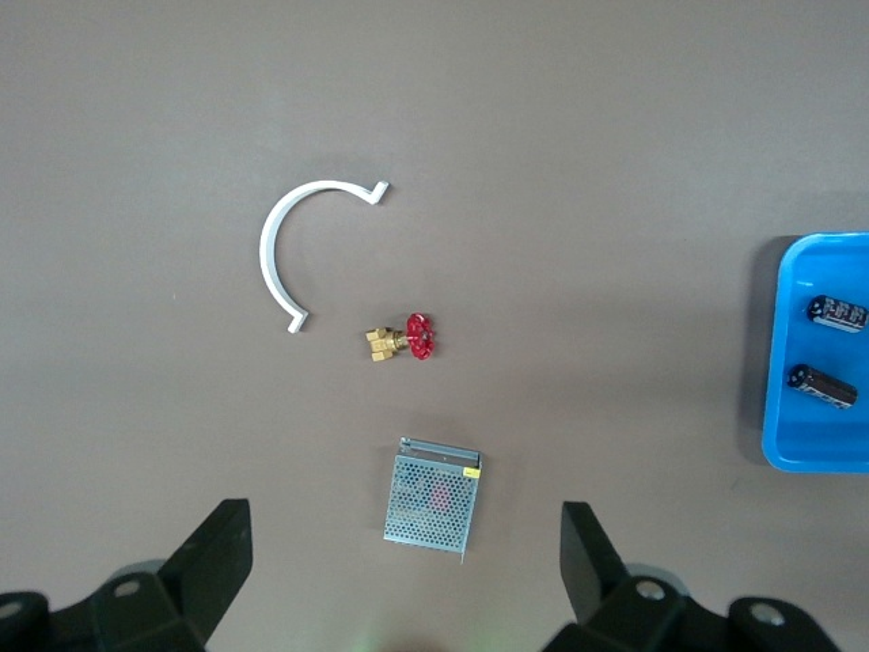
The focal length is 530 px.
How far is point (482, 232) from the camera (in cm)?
59.0
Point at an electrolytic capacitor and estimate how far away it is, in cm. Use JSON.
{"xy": [804, 379], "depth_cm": 56.9}
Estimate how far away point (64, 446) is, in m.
0.671
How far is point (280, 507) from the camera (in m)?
0.667
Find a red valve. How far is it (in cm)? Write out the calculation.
Position in the image: (421, 336)
Opposite edges: (420, 314), (420, 359)
Apparent span = 359 − 314 = 45 px
True span ≈ 4.9 cm
Distance = focal length × true span / apparent span = 530 × 4.9 / 45 = 57.7 cm
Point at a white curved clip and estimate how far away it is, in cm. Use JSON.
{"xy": [281, 209], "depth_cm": 58.3}
